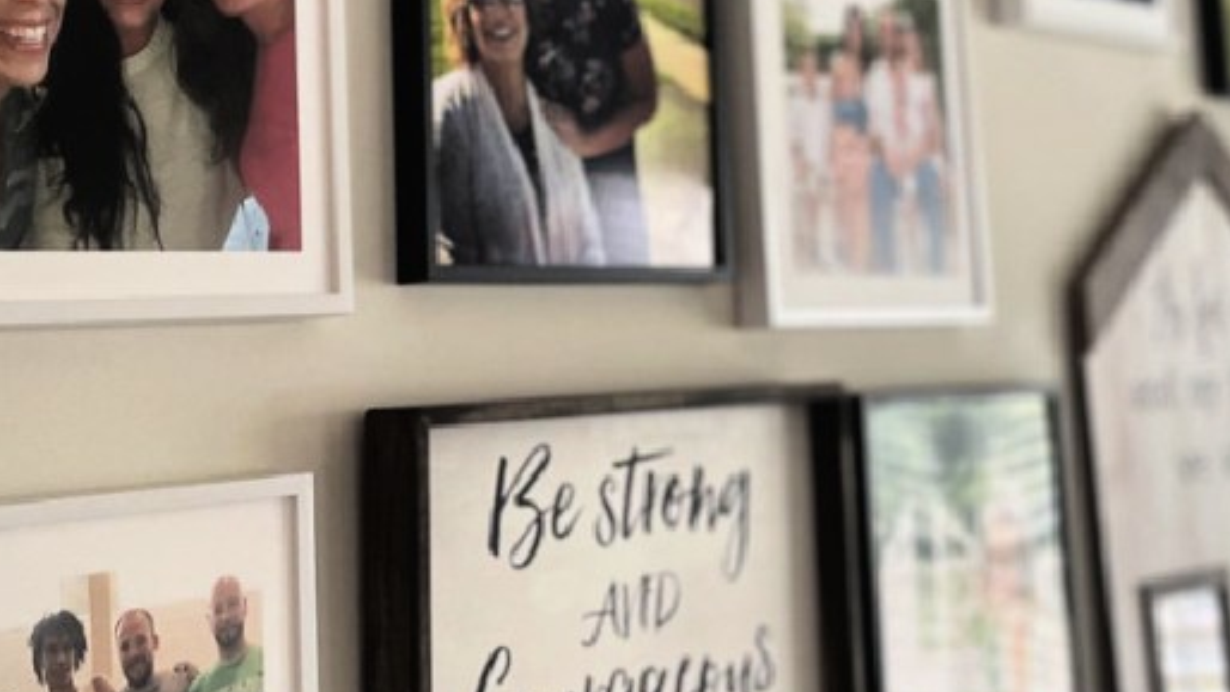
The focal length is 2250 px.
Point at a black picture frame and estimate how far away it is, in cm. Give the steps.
Pixel: (475, 614)
Edge pixels: (367, 688), (850, 599)
Size in pixels = sqrt((850 - 367)**2 + (688 - 599)**2) = 491 px
True size ~ 19.3 cm
Depth = focal length * true size / size in pixels = 2250 * 19.3 / 491 = 88.4 cm
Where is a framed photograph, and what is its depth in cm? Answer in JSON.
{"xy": [32, 46], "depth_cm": 78.5}
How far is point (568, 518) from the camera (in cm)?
94.8
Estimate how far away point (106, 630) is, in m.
0.793
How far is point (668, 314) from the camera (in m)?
1.021
